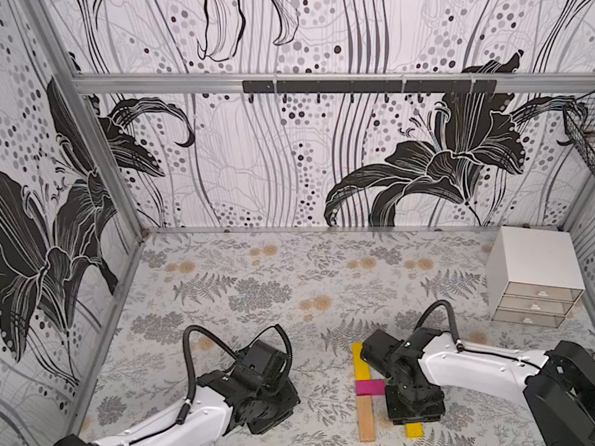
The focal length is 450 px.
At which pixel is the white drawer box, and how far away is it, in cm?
(537, 283), 92.2 cm
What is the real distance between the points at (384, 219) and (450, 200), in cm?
18.5
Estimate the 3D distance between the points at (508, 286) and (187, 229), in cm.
85.1
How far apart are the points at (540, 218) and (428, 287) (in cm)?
41.7
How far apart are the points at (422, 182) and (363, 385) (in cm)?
54.6
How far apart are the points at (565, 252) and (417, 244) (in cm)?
35.4
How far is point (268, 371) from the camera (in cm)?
70.6
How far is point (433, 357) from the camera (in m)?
0.636
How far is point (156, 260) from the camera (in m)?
1.176
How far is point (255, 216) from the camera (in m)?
1.246
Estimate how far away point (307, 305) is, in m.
1.077
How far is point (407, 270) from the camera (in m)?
1.149
